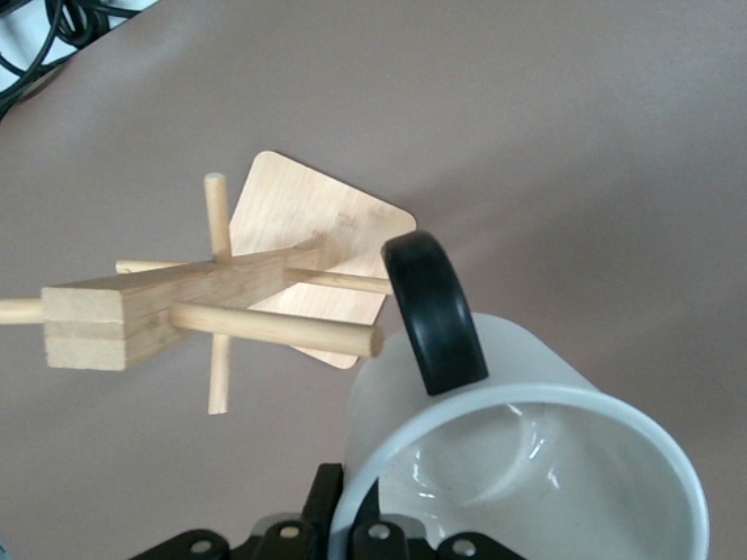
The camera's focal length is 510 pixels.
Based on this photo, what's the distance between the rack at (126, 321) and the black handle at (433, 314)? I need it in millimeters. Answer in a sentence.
The rack at (126, 321) and the black handle at (433, 314) sit about 95 millimeters from each other.
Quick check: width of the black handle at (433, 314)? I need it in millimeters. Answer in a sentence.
Width-wise, the black handle at (433, 314) comes in at 15 millimeters.
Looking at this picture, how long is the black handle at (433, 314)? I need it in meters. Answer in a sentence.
End to end, the black handle at (433, 314) spans about 0.038 meters.
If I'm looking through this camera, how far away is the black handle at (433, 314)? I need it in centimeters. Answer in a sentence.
From the viewpoint of this photo, the black handle at (433, 314) is 11.5 centimeters away.
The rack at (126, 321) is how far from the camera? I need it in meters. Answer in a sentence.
The distance from the camera to the rack at (126, 321) is 0.151 meters.
